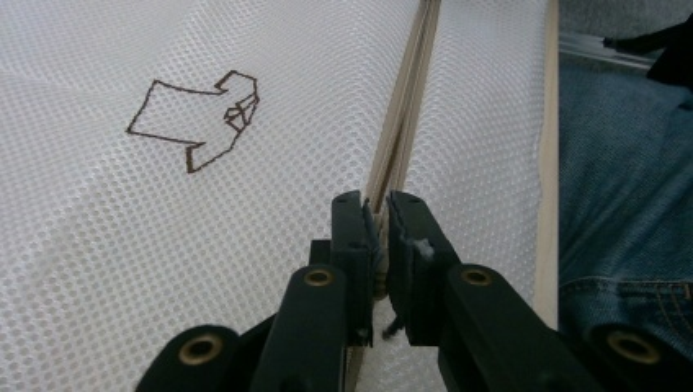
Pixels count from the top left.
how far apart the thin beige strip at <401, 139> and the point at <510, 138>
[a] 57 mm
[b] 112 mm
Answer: a
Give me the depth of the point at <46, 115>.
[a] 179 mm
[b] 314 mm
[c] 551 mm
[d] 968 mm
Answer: a
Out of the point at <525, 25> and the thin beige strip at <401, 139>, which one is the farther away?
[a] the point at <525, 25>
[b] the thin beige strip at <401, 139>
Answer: a
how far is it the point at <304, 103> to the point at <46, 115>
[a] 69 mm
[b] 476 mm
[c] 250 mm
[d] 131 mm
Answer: d
